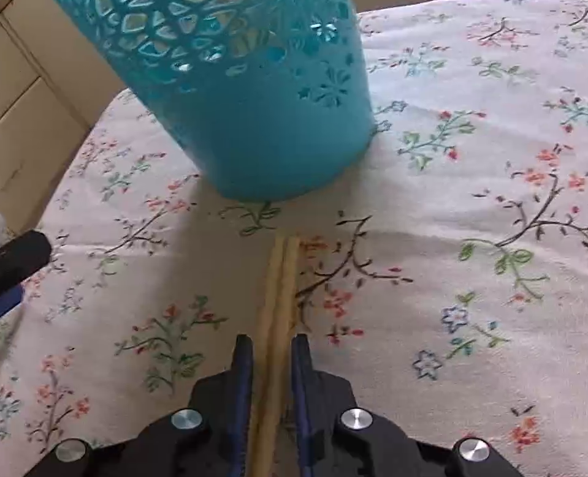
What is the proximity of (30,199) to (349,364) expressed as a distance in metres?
1.399

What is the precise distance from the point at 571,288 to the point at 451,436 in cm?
6.7

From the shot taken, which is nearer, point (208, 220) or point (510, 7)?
point (208, 220)

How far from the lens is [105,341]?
0.162 m

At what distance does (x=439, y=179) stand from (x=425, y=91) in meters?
0.073

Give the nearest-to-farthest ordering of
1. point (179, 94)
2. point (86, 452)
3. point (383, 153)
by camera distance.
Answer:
point (86, 452) → point (179, 94) → point (383, 153)

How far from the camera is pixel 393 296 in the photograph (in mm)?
131

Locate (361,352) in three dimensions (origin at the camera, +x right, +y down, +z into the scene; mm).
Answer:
(23, 38, 122)

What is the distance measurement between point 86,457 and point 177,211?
0.516 feet

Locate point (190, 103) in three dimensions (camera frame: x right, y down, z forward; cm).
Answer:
(-3.8, -5.2, 13.3)

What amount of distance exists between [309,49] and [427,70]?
11.9cm

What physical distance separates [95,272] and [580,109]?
28.4 cm

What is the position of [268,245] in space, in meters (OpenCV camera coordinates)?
(-0.011, 0.003, 0.165)

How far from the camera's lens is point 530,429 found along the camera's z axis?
85 mm

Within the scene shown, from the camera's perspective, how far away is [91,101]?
1250 millimetres

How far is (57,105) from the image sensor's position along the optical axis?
1.215 m

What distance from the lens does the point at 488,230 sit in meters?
0.132

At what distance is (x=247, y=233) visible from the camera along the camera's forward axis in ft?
0.572

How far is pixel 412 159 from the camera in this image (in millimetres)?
168

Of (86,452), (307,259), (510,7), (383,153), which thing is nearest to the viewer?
(86,452)

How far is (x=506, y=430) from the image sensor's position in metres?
0.088

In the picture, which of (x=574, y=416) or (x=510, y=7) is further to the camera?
(x=510, y=7)

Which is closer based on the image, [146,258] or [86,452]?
[86,452]
